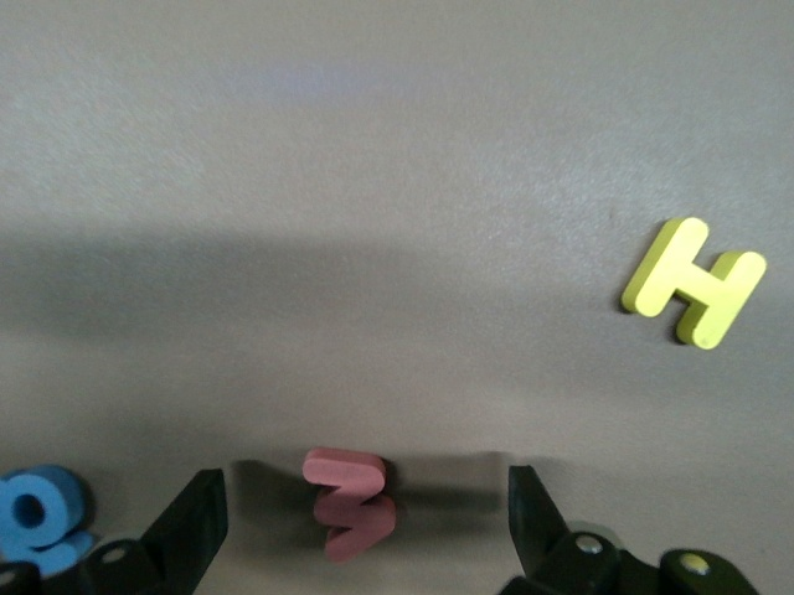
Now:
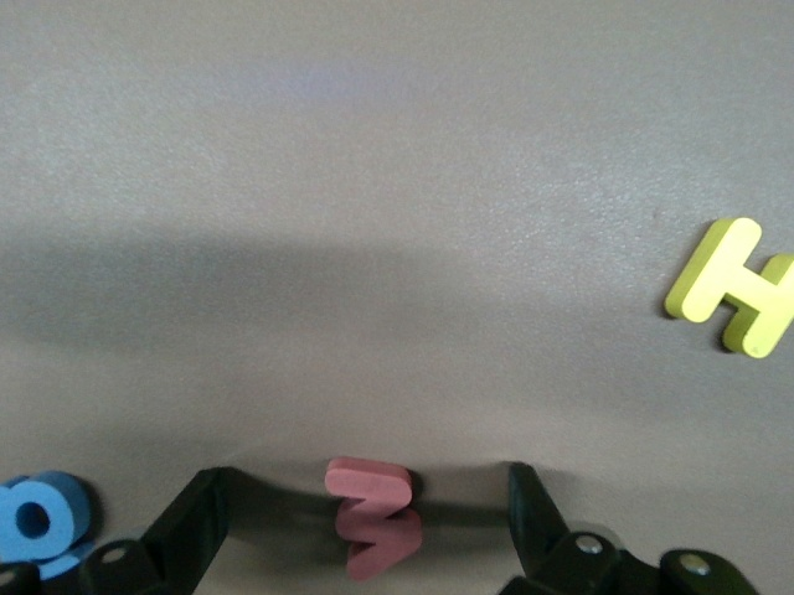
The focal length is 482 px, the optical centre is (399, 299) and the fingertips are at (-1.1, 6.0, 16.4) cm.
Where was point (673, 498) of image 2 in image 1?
[631, 482]
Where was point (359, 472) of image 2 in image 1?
[335, 462]
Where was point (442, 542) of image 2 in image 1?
[415, 525]
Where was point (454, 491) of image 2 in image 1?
[426, 478]
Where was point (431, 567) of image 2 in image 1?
[405, 548]
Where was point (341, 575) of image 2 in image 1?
[321, 557]
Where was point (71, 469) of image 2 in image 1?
[65, 462]
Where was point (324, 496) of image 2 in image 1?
[303, 484]
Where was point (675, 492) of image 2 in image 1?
[633, 476]
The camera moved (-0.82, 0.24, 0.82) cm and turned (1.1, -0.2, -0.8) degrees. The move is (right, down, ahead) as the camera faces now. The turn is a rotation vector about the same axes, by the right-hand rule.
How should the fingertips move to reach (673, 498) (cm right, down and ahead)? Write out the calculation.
In image 1: (631, 482)
Lens distortion: small
Corrected for the turn = (631, 482) rotated by (-1.1, 0.2, 0.8) degrees = (632, 496)
Disparity in x = 632 − 673 = -41 px
Pixels from centre = 632 − 399 = 233 px
Depth = (focal length × move right − pixels from centre × move ahead) ÷ disparity = (482 × (-0.82) − 233 × 0.82) ÷ (-41) = (-395.24 − 191.06) ÷ (-41) = -586.3 ÷ (-41) = 14.3 cm
Right of the camera = (x − centre x) × depth ÷ focal length = (673 − 399) × 14.3 ÷ 482 = 8.1 cm
Down from the camera = (y − centre y) × depth ÷ focal length = (498 − 299) × 14.3 ÷ 482 = 5.9 cm
From the fingertips = (right, down, depth) − fingertips = (8.1, 5.9, 14.3) − (-1.1, 6.0, 16.4) = (9.2, -0.1, -2.1) cm
Between the fingers? no
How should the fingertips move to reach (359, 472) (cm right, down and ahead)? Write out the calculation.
In image 1: (335, 462)
Lens distortion: small
Corrected for the turn = (335, 462) rotated by (-1.1, 0.2, 0.8) degrees = (334, 471)
Disparity in x = 334 − 359 = -25 px
Pixels from centre = 334 − 399 = -65 px
Depth = (focal length × move right − pixels from centre × move ahead) ÷ disparity = (482 × (-0.82) − (-65) × 0.82) ÷ (-25) = (-395.24 − (-53.3)) ÷ (-25) = -341.94 ÷ (-25) = 13.7 cm
Right of the camera = (x − centre x) × depth ÷ focal length = (359 − 399) × 13.7 ÷ 482 = -1.1 cm
Down from the camera = (y − centre y) × depth ÷ focal length = (472 − 299) × 13.7 ÷ 482 = 4.9 cm
From the fingertips = (right, down, depth) − fingertips = (-1.1, 4.9, 13.7) − (-1.1, 6.0, 16.4) = (0.0, -1.1, -2.7) cm
Between the fingers? maybe
